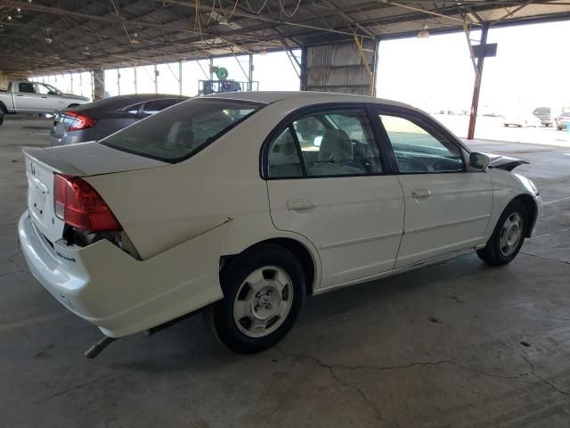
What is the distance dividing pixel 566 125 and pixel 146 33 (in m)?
28.7

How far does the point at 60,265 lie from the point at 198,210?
0.75m

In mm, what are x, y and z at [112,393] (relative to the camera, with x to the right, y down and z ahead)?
(-889, 926, 2320)

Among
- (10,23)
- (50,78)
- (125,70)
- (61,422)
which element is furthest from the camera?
(50,78)

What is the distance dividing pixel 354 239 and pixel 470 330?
1078 millimetres

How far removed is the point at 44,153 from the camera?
8.59ft

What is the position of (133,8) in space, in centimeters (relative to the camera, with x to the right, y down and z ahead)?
(-727, -982, 2153)

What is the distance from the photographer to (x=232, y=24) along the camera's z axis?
818 inches

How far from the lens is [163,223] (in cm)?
223

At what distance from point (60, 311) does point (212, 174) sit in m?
1.70

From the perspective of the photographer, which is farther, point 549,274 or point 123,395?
point 549,274

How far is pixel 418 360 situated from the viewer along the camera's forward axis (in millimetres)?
2744

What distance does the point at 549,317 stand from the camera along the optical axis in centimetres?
339

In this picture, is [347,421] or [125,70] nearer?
[347,421]

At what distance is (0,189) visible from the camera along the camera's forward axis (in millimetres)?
6645

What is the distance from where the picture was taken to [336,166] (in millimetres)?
2971

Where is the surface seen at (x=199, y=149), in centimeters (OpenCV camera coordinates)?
(-47, -36, 248)

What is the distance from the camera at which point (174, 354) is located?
271cm

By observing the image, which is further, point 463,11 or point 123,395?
point 463,11

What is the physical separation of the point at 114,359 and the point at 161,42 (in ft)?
90.4

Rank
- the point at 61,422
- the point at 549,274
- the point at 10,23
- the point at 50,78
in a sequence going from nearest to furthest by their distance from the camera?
1. the point at 61,422
2. the point at 549,274
3. the point at 10,23
4. the point at 50,78

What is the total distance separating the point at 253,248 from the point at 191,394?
0.83 meters

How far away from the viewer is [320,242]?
2.79 m
